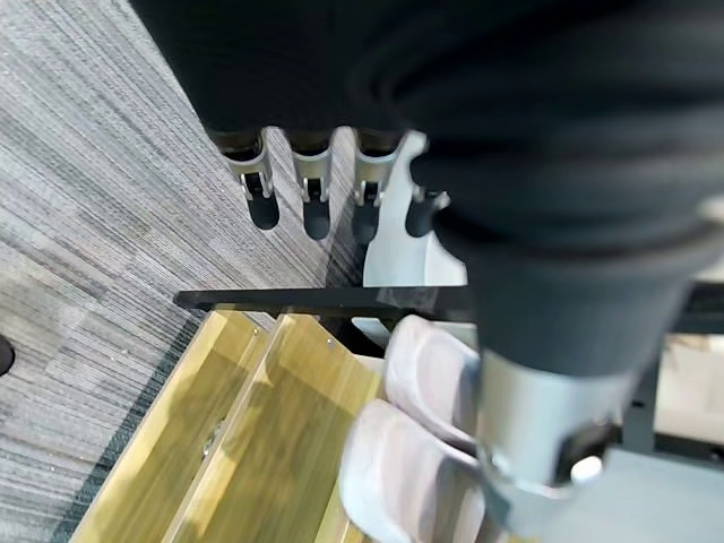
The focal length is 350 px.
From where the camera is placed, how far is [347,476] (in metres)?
0.228

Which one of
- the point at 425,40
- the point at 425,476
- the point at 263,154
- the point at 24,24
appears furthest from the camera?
the point at 24,24

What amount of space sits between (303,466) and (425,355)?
256 millimetres

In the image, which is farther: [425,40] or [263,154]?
[263,154]

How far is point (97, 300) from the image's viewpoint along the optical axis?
1.661 feet

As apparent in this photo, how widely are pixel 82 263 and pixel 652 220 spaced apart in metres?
0.630

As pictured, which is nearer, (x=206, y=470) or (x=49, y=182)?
(x=206, y=470)

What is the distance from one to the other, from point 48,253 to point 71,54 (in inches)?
11.10

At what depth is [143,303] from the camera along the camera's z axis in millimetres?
545

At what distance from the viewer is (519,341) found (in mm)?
64

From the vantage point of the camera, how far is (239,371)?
0.552 metres

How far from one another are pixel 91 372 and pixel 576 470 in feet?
2.006

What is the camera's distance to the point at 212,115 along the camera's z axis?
0.246ft

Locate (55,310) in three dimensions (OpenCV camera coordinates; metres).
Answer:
(-0.423, 0.024, 0.476)

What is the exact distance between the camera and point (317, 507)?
445 millimetres

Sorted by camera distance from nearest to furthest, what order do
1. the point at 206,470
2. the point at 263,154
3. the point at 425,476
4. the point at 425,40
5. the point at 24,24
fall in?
1. the point at 425,40
2. the point at 263,154
3. the point at 425,476
4. the point at 206,470
5. the point at 24,24

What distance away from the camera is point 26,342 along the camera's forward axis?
0.455 m

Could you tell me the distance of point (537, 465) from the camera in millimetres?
83

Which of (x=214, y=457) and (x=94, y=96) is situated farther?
(x=94, y=96)

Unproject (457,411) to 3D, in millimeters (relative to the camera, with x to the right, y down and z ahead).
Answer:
(80, 106, 312)

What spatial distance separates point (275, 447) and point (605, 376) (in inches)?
16.26

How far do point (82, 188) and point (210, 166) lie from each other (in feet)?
0.628

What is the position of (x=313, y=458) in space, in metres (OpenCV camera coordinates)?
(-0.068, 0.210, 0.443)
